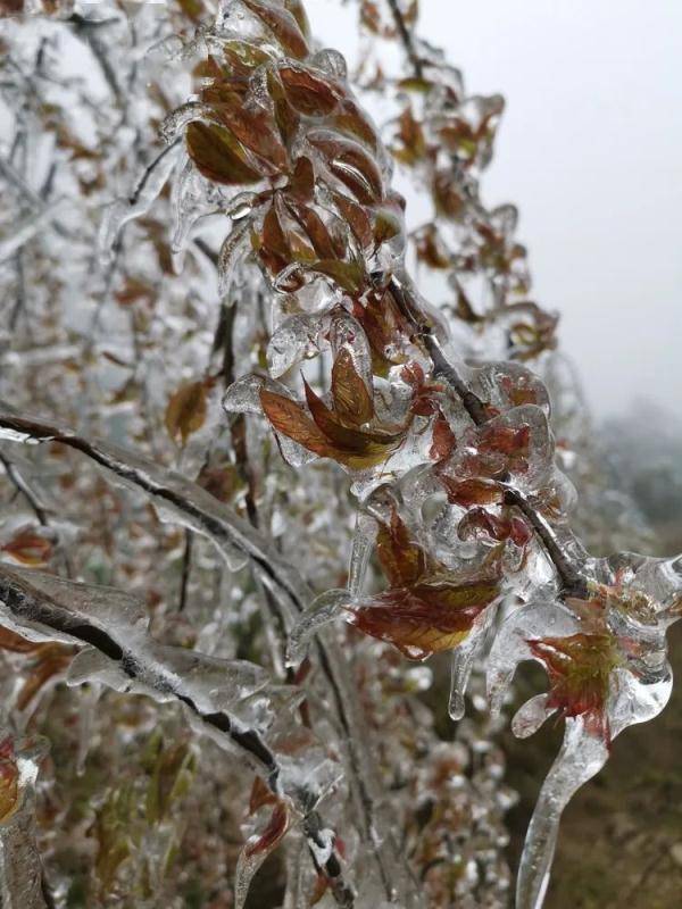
Could you tell me whether the reddish-brown leaf located at (425, 615) would fit into a gap 1 inch wide? True or false?
Answer: True
depth of the ice-covered stem located at (482, 417)
(Unit: inches) Round it.
Answer: Approximately 10 inches
